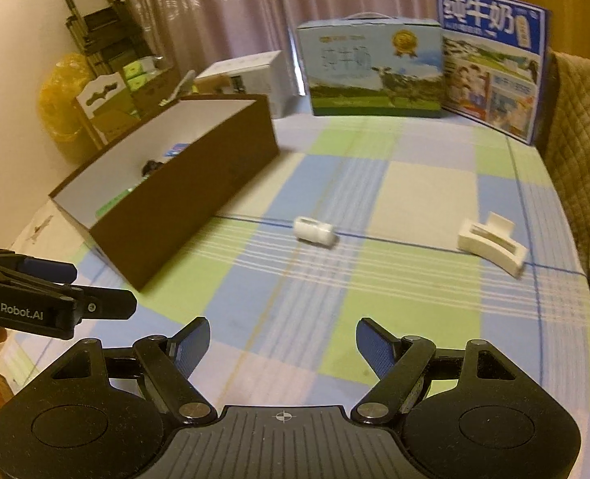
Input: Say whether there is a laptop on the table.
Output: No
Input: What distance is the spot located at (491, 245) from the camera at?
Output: Roughly 28.5 cm
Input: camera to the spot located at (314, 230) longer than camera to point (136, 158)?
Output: Nope
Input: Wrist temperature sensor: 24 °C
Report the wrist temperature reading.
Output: 24 °C
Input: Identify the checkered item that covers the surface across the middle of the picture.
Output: a tablecloth
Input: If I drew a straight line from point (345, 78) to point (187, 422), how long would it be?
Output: Roughly 61.4 cm
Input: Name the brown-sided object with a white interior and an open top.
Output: an open box
